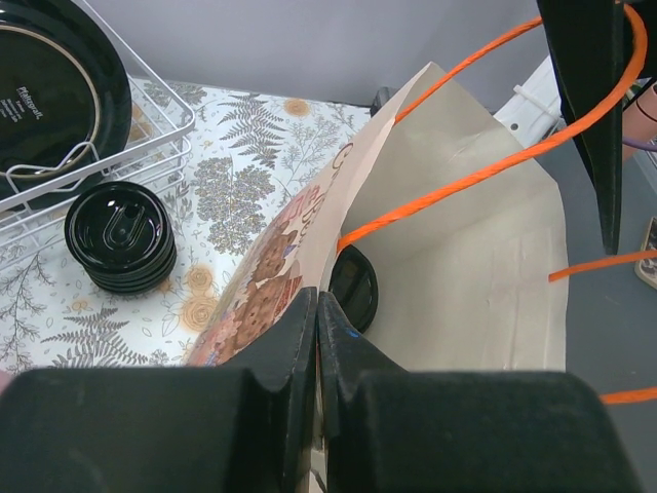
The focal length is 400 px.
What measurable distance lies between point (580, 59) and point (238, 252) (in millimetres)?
395

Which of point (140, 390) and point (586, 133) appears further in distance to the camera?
point (586, 133)

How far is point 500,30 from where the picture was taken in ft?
2.005

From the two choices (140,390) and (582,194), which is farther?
(582,194)

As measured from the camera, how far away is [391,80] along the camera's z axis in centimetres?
67.7

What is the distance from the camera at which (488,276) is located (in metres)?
0.237

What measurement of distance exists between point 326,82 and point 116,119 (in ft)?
1.183

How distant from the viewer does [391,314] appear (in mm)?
311

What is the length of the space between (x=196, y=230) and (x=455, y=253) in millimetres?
320

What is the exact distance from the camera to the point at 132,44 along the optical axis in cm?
59.4

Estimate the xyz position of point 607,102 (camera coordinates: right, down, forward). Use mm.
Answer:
(96, -50, 134)

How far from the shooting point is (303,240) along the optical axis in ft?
0.557

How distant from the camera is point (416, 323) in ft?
0.926

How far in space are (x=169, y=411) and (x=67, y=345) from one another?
43.0 centimetres

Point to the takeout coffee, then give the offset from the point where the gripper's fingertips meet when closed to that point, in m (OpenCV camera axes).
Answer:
[356, 289], offset (0.030, 0.013, 0.172)

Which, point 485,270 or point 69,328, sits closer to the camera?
point 485,270

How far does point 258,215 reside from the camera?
0.508 m

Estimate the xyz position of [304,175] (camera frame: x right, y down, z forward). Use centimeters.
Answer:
(-2.2, -10.4, 55.9)
